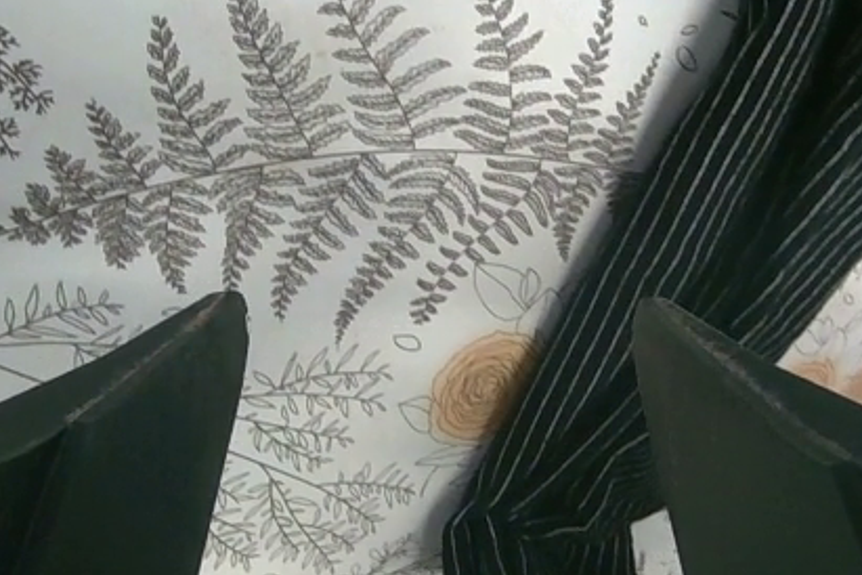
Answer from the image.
**Question:** Pushed sideways the long way to the frame's border, which border does the garment at [854, 78] hit, right or left?
**Answer:** left

**Question:** Which side edge of the frame is the garment at [854, 78] closest to: left or right?
**Answer:** right

